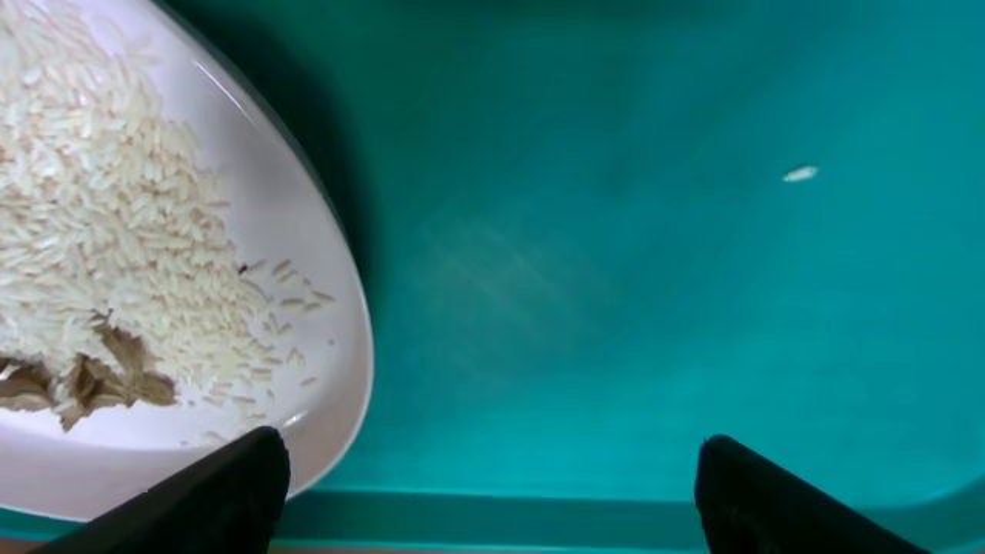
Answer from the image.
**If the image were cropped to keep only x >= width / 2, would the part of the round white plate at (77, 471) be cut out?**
Yes.

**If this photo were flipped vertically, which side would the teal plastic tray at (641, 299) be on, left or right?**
Right.

